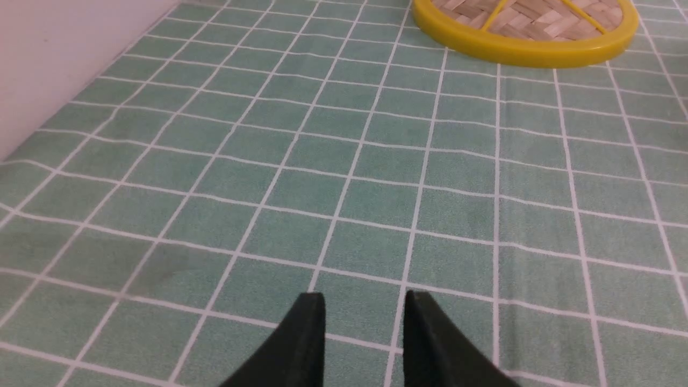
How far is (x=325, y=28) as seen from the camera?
0.479m

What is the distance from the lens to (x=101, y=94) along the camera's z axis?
0.393m

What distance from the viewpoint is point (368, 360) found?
8.98 inches

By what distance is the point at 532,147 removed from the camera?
347 mm

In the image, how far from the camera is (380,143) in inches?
13.80

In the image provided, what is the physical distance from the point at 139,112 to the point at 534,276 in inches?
12.00

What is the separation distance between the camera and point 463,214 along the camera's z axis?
11.74 inches

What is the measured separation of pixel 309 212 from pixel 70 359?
14.4cm

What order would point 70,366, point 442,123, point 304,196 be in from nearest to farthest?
point 70,366
point 304,196
point 442,123

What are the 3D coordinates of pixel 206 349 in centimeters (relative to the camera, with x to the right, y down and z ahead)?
(-6.8, 7.2, 23.3)

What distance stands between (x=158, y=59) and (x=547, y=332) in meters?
0.382

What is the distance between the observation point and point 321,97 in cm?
39.3

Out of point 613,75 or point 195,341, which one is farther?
point 613,75

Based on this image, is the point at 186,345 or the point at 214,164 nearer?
the point at 186,345

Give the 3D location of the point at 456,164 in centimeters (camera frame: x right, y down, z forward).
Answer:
(7.5, -2.4, 33.3)

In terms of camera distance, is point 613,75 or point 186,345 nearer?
point 186,345

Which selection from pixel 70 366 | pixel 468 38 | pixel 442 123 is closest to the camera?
pixel 70 366

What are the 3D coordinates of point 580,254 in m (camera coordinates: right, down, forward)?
(0.132, 0.031, 0.277)

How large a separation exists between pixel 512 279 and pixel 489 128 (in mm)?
141

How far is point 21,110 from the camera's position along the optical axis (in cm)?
35.6

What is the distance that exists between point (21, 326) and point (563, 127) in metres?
0.364

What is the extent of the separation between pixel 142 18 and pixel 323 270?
1.143ft

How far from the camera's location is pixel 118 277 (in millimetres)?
262
